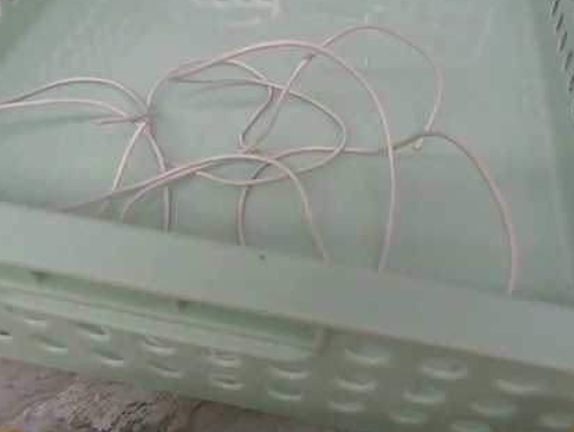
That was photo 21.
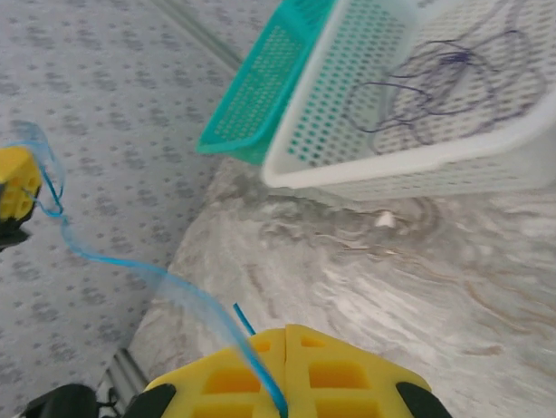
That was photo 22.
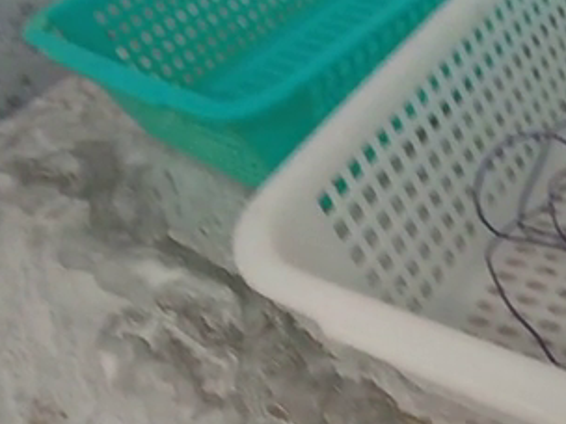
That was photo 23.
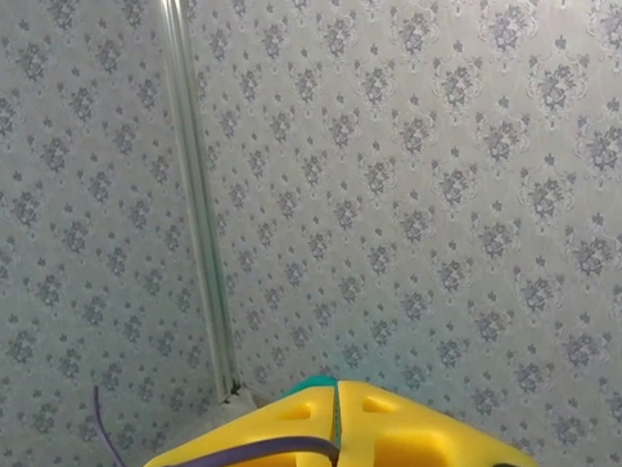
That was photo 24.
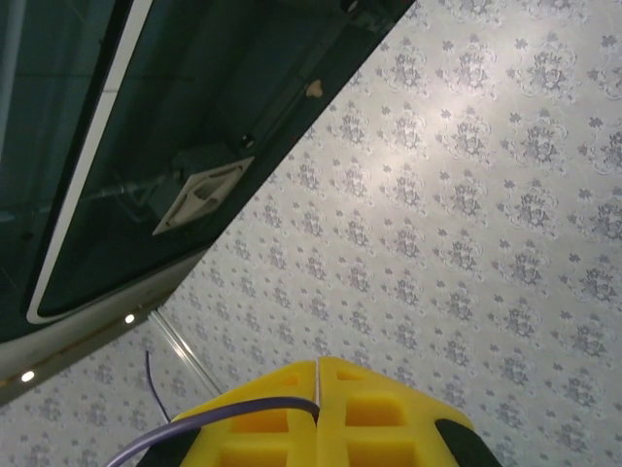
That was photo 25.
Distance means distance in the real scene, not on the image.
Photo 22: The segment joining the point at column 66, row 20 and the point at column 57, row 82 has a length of 13 centimeters.
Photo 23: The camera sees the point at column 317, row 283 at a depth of 23 centimeters.
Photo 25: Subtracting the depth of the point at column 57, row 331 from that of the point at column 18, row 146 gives -143 centimeters.
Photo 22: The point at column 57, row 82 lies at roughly 70 centimeters from the camera.
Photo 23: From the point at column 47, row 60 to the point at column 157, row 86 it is 42 centimeters.
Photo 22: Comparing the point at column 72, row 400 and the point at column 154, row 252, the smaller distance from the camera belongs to the point at column 72, row 400.
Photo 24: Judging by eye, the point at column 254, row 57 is 78 centimeters from the camera.
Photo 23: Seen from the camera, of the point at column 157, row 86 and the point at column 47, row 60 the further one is the point at column 47, row 60.
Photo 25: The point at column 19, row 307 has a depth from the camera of 300 centimeters.
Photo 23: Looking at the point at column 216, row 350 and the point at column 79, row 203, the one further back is the point at column 79, row 203.
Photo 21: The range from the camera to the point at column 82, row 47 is 24 centimeters.
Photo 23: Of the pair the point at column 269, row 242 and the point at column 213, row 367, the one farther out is the point at column 213, row 367.
